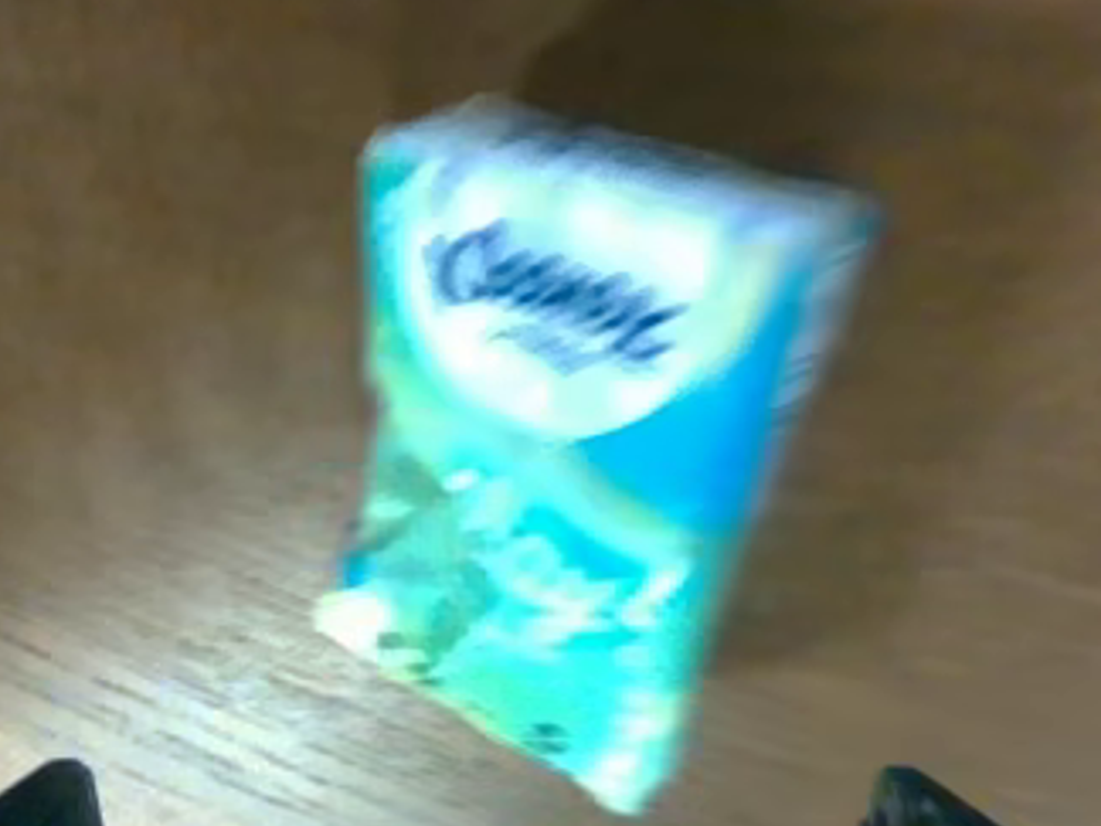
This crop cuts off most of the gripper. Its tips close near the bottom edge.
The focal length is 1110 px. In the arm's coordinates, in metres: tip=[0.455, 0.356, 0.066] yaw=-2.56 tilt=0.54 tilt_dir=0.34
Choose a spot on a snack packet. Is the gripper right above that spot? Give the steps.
Snack packet: pixel (609, 280)
Where the gripper would land: (636, 647)
Error right in the picture ~ -0.004 m
Error up in the picture ~ 0.042 m
Picture right, in the arm's axes = (cos(yaw), sin(yaw)) = (cos(-2.56), sin(-2.56)) = (-0.836, -0.549)
Picture up, in the arm's axes = (-sin(yaw), cos(yaw)) = (0.549, -0.836)
Move = error right * picture right + error up * picture up = -0.004 * (-0.836, -0.549) + 0.042 * (0.549, -0.836) = (0.026, -0.033) m
Target = tip + move = (0.455, 0.356) + (0.026, -0.033) = (0.481, 0.323) m
Distance to move = sqrt(0.026**2 + (-0.033)**2) = 0.042 m
Lined up (within 0.02 m)? 0.042 >= 0.02, so no
